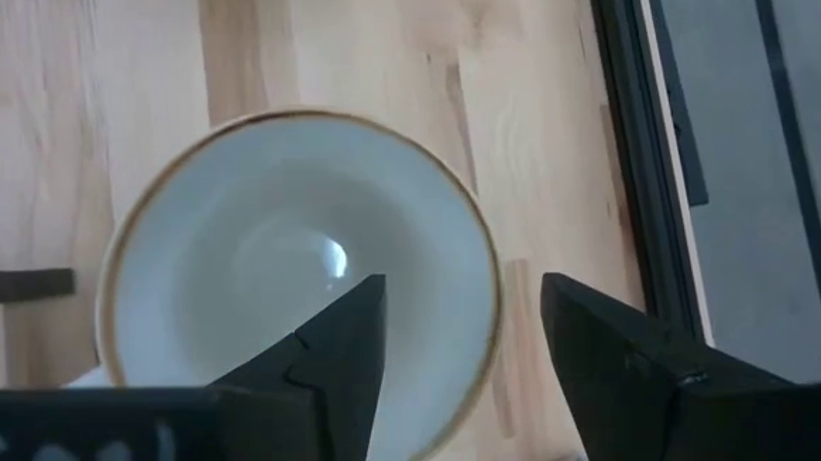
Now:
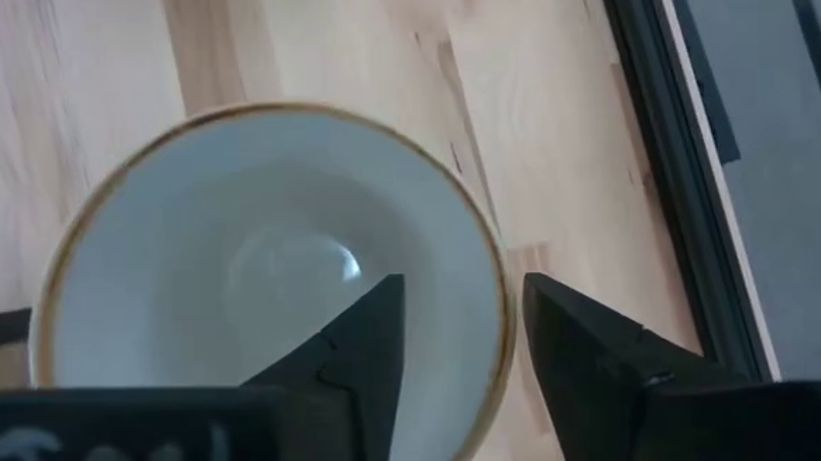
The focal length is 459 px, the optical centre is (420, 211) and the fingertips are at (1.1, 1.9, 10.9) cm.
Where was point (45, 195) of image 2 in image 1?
[65, 165]
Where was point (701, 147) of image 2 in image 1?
[673, 187]
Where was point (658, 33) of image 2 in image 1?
[643, 76]
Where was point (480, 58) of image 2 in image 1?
[484, 87]
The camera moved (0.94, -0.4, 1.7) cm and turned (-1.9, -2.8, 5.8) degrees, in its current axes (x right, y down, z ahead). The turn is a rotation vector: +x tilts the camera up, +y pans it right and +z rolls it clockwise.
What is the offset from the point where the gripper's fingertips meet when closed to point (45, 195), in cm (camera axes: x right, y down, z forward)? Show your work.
Same point in image 1: (65, 165)
Lens distortion: small
With the camera's turn undone = (65, 165) rotated by (1.9, 2.8, -5.8) degrees = (95, 185)
Shift in x = 95 - 45 = 50 px
Pixels from centre = 95 - 420 = -325 px
Depth = (focal length · move right - pixels from centre · move ahead) / shift = (459 · 0.94 - (-325) · 1.7) / 50 = (431.46 - (-552.5)) / 50 = 983.96 / 50 = 19.7 cm
Right of the camera ≈ -16.3 cm
Down from the camera ≈ -0.7 cm
Offset = (right, down, depth) - fingertips = (-16.3, -0.7, 19.7) - (1.1, 1.9, 10.9) = (-17.4, -2.6, 8.8) cm
Between the fingers? no
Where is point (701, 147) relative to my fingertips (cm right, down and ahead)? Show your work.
Same point in image 1: (673, 187)
Lens distortion: small
With the camera's turn undone = (673, 187) rotated by (1.9, 2.8, -5.8) degrees = (699, 143)
Shift in y = 143 - 147 = -4 px, too small to triangulate
Estimated depth ≈ 23.9 cm
Right of the camera ≈ 14.8 cm
Down from the camera ≈ -3.4 cm
Offset = (right, down, depth) - fingertips = (14.8, -3.4, 23.9) - (1.1, 1.9, 10.9) = (13.7, -5.3, 13.0) cm
Between the fingers? no
